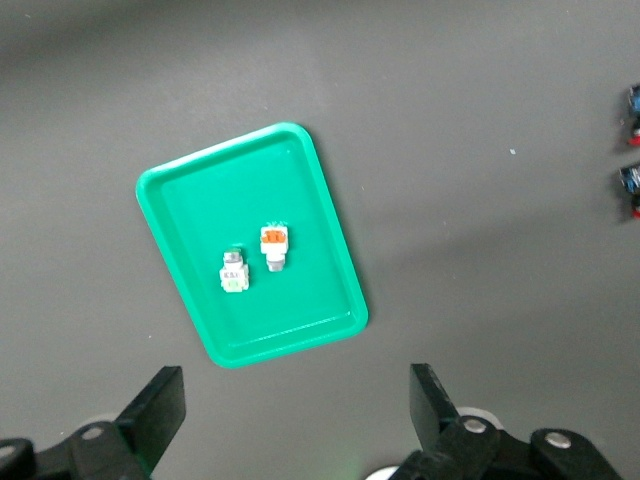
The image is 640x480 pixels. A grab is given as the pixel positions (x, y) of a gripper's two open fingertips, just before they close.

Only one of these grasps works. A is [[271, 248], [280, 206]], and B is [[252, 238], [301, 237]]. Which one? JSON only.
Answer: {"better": "B", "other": "finger_hits_object"}

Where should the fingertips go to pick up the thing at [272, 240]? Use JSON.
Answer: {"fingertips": [[258, 247], [296, 245]]}

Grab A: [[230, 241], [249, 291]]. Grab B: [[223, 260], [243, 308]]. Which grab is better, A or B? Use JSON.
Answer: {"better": "A", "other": "slips"}

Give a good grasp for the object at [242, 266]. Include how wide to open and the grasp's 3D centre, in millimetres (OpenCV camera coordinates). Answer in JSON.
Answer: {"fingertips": [[217, 269], [254, 266]], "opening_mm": 58, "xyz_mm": [-133, 37, 596]}

